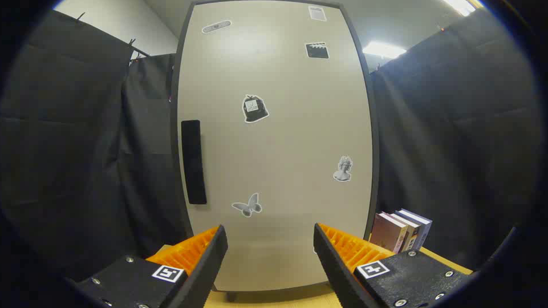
**Give me the depth of the spot at pixel 288,275.**
31.8 centimetres

**What's the depth to the cabinet door at 288,174?**
30.0 centimetres

**Any idea how far the cabinet door at 288,174 is from the spot at pixel 339,178?**
9.0 centimetres

**the depth at the spot at pixel 161,219?**
96.2 centimetres

**depth of the spot at pixel 339,178**
30.9 centimetres

**How far from the camera would you say the spot at pixel 405,55 is?**
66.4 centimetres

**Camera distance of the spot at pixel 248,191?**
29.6 centimetres

